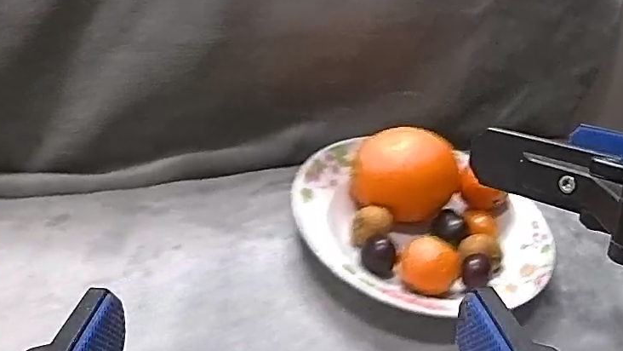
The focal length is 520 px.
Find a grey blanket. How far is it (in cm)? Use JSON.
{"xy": [86, 25], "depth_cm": 29.8}
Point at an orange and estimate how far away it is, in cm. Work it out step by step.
Position in the image: (402, 167)
Opposite edges: (351, 174), (458, 174)
Span in pixels = 458 - 351 = 107 px
Real span ~ 7.2 cm
Depth = focal length * real span / span in pixels = 520 * 7.2 / 107 = 35.0 cm
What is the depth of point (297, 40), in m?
0.349
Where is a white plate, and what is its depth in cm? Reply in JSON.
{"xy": [322, 205], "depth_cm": 33.9}
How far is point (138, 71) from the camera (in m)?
0.318
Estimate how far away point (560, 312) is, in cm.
30.5
